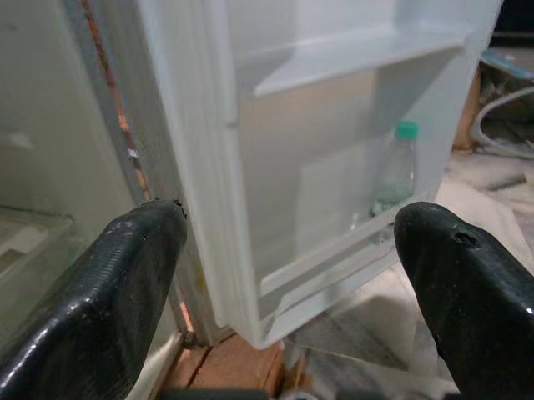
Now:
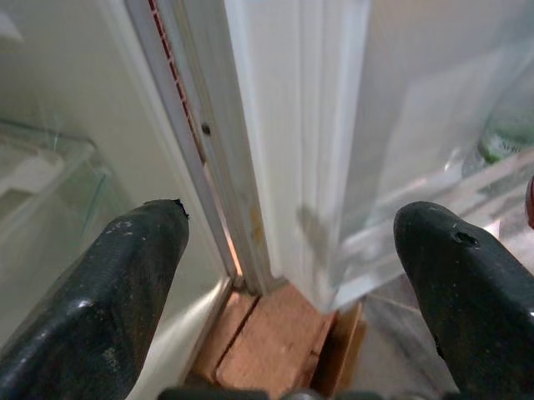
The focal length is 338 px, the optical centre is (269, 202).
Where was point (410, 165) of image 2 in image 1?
[314, 224]
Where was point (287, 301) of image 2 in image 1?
[233, 351]
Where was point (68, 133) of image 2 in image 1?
[52, 211]
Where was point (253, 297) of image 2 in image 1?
[202, 350]
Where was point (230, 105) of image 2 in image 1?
[174, 183]
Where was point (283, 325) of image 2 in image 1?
[230, 373]
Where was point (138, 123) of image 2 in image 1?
[110, 199]
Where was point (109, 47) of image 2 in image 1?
[95, 151]
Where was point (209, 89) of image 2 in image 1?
[159, 173]
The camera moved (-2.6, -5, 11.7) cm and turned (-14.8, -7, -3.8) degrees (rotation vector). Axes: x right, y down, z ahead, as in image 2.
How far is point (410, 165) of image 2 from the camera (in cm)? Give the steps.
In image 1: (314, 224)
Lens distortion: small
Corrected for the turn = (314, 224) rotated by (14.8, 7, 3.8) degrees = (360, 140)
Disparity in x = 360 - 410 = -50 px
Pixels from centre = 360 - 269 = 91 px
Depth = (focal length × move right - pixels from centre × move ahead) / disparity = (338 × (-2.6) - 91 × 11.7) / (-50) = (-878.8 - 1064.7) / (-50) = -1943.5 / (-50) = 38.9 cm
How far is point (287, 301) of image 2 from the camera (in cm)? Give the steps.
In image 1: (233, 351)
Lens distortion: small
Corrected for the turn = (233, 351) rotated by (14.8, 7, 3.8) degrees = (269, 254)
Disparity in y = 254 - 301 = -47 px
Pixels from centre = 254 - 202 = 52 px
Depth = (focal length × move down - pixels from centre × move ahead) / disparity = (338 × (-5) - 52 × 11.7) / (-47) = (-1690 - 608.4) / (-47) = -2298.4 / (-47) = 48.9 cm
